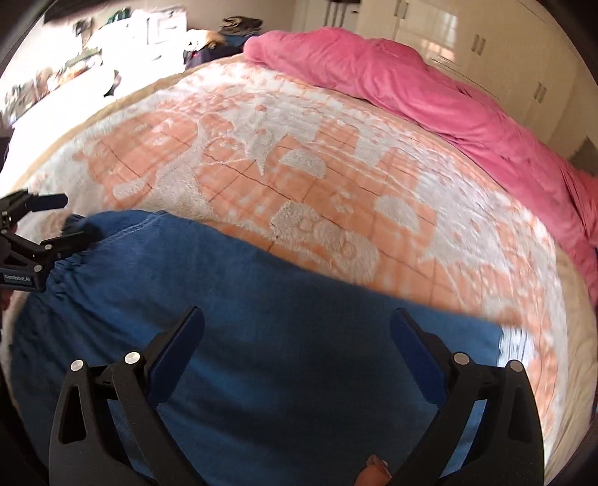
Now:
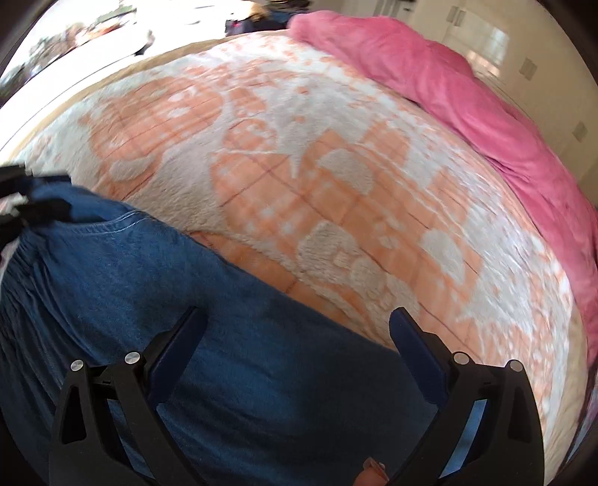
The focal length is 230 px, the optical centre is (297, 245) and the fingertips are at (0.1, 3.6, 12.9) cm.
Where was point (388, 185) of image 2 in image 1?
[340, 169]
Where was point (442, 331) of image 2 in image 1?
[407, 271]
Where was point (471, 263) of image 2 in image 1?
[426, 216]
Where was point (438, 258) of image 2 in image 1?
[392, 216]
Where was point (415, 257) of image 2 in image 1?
[370, 217]
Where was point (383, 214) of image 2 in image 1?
[337, 190]
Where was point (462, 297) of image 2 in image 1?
[421, 243]
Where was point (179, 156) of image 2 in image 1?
[169, 172]
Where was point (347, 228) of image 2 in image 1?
[307, 204]
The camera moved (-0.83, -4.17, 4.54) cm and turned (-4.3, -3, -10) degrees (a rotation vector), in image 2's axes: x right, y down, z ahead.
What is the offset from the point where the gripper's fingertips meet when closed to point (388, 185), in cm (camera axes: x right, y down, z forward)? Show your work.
Same point in image 1: (340, 169)
Lens distortion: small
Without the rotation = (340, 169) rotated by (4.3, 3, 10) degrees = (369, 158)
Parallax in y = 158 - 185 = -27 px
Pixels from centre = 158 - 245 = -87 px
Depth = (focal length · move down - pixels from centre · move ahead) / parallax = (230 · (-4.17) - (-87) · 4.54) / (-27) = (-959.1 - (-394.98)) / (-27) = -564.12 / (-27) = 20.9 cm
Right of the camera ≈ 9.1 cm
Down from the camera ≈ -6.0 cm
From the fingertips = (right, down, depth) - fingertips = (9.1, -6.0, 20.9) - (0.1, 3.6, 12.9) = (9.0, -9.6, 8.0) cm
Between the fingers? no
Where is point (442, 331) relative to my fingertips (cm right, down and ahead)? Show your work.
Same point in image 1: (407, 271)
Lens distortion: too large to triangulate
Depth by eye ≈ 14.8 cm
Right of the camera ≈ 11.7 cm
Down from the camera ≈ 6.9 cm
From the fingertips = (right, down, depth) - fingertips = (11.7, 6.9, 14.8) - (0.1, 3.6, 12.9) = (11.6, 3.3, 1.9) cm
Between the fingers? no
